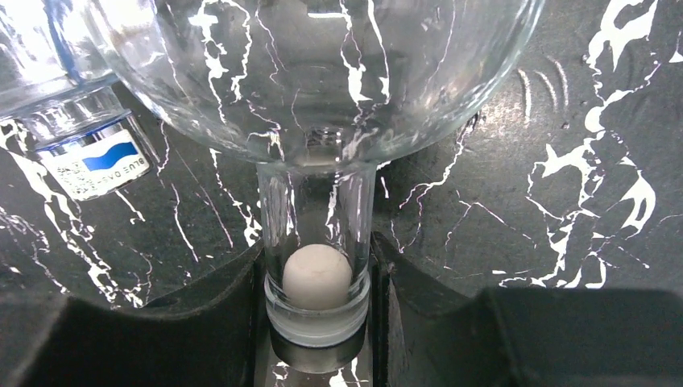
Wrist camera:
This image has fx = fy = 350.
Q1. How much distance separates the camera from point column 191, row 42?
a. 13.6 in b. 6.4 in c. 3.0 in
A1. c. 3.0 in

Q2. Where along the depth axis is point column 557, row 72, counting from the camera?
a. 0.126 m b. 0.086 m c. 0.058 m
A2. a. 0.126 m

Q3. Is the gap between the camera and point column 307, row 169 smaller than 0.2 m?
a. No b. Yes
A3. b. Yes

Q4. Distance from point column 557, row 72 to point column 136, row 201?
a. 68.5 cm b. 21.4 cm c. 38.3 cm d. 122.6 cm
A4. b. 21.4 cm

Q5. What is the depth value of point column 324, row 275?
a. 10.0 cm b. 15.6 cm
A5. a. 10.0 cm

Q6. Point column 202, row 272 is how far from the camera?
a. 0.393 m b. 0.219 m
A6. b. 0.219 m

